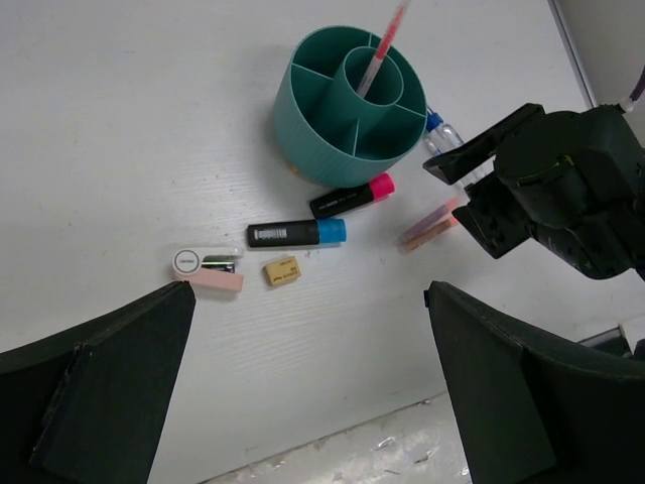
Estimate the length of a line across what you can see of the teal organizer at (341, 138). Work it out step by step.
True size ≈ 16.1 cm
Opposite edges: (287, 156), (401, 55)
Size in pixels = √((401 − 287)² + (156 − 55)²) = 152 px
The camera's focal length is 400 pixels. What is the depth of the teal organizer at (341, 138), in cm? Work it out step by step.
Distance = focal length × true size / size in pixels = 400 × 16.1 / 152 = 42.4 cm
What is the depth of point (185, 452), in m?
0.34
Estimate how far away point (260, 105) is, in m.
0.44
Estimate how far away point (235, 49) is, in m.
0.45
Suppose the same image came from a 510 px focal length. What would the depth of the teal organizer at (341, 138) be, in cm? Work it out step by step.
Distance = focal length × true size / size in pixels = 510 × 16.1 / 152 = 54.0 cm
